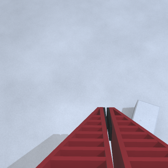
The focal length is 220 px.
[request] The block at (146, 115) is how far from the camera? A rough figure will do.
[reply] 17 cm.
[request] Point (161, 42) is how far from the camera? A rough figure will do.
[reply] 22 cm.
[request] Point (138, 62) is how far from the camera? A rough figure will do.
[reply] 21 cm.
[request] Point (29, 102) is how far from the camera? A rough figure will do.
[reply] 19 cm.
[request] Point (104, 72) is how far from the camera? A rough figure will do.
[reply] 21 cm.
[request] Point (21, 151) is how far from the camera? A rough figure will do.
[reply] 17 cm.
